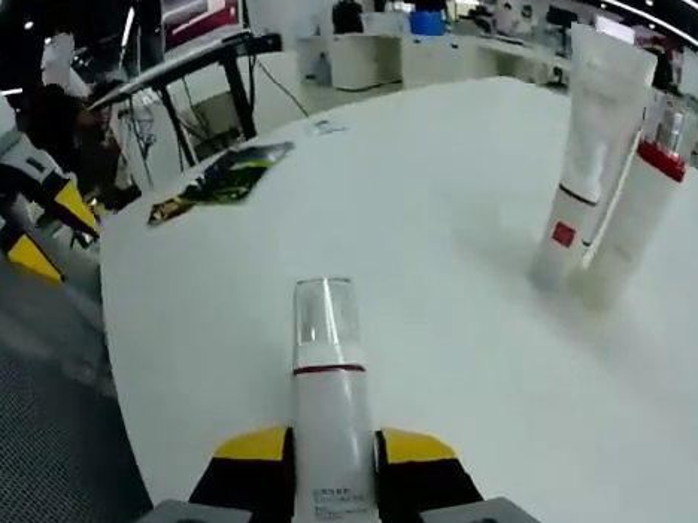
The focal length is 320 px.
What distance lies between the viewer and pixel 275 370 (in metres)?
0.180

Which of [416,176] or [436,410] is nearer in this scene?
[436,410]

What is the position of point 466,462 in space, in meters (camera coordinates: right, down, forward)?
(0.062, 0.101, 0.129)

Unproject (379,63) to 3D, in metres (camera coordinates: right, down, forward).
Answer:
(0.380, -2.356, 3.186)

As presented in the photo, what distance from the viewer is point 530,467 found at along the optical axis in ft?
0.391

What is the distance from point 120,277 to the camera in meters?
0.264

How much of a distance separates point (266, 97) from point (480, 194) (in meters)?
1.853

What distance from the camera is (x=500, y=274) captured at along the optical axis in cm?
21.8

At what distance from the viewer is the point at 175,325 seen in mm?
213

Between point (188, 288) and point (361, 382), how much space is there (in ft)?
0.633

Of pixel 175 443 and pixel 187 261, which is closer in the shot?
pixel 175 443

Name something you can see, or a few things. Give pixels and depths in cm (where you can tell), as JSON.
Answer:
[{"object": "red-capped white bottle", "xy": [639, 216]}, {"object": "white tube", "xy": [594, 134]}, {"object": "white table", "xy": [452, 389], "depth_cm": 16.0}, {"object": "white pump bottle", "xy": [334, 431], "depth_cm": 9.4}]

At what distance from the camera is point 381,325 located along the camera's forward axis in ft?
0.646

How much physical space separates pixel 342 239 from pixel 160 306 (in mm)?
165

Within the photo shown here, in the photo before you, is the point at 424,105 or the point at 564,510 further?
the point at 424,105

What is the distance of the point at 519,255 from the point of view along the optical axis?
230mm

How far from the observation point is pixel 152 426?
0.153 meters

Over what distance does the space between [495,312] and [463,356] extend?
0.044 m
